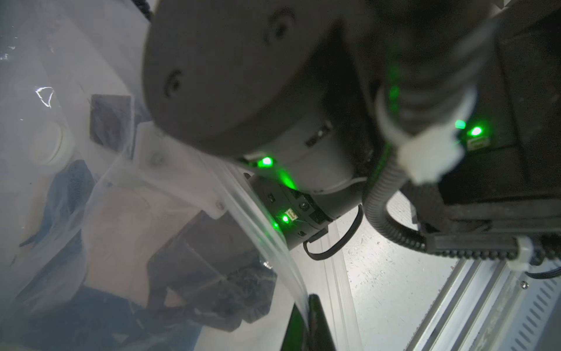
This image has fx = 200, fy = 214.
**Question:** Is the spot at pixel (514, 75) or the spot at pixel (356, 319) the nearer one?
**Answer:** the spot at pixel (514, 75)

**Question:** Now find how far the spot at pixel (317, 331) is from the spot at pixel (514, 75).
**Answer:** 10.2 centimetres

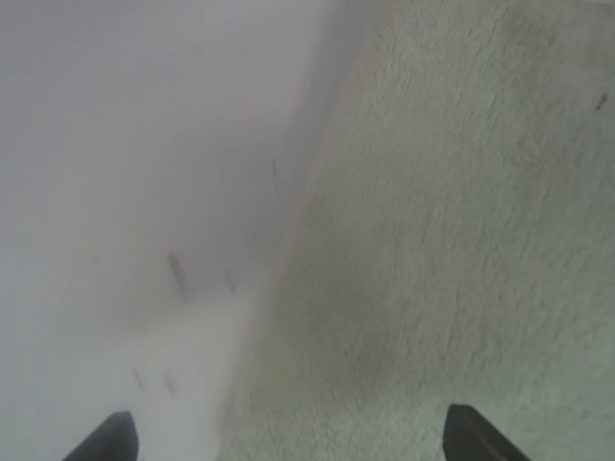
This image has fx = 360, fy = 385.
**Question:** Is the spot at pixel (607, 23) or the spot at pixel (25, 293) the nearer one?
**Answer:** the spot at pixel (25, 293)

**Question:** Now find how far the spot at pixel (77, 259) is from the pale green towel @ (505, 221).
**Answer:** 18.2 centimetres

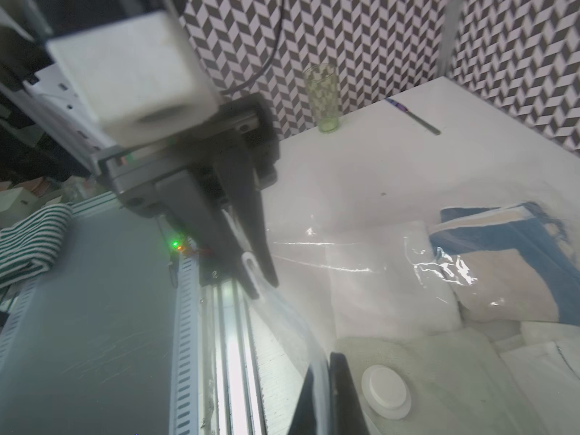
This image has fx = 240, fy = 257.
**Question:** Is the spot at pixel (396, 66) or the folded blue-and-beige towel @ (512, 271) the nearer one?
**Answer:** the folded blue-and-beige towel @ (512, 271)

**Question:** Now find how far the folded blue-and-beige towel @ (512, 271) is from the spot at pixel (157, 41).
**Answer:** 44.1 centimetres

